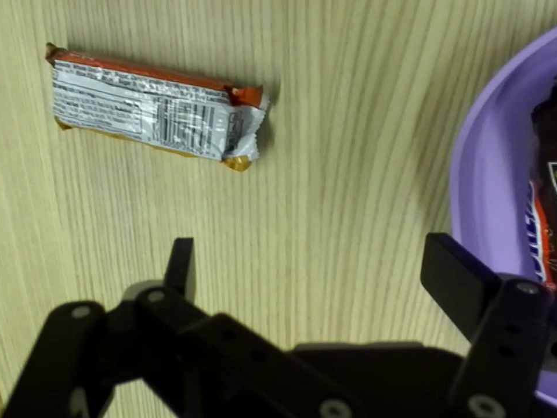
the silver-and-orange bar at x=156, y=108 depth value (meters): 0.210
the silver-and-orange bar at x=156, y=108 span across (meters): 0.038
the silver-and-orange bar at x=156, y=108 real-world length (meters): 0.110
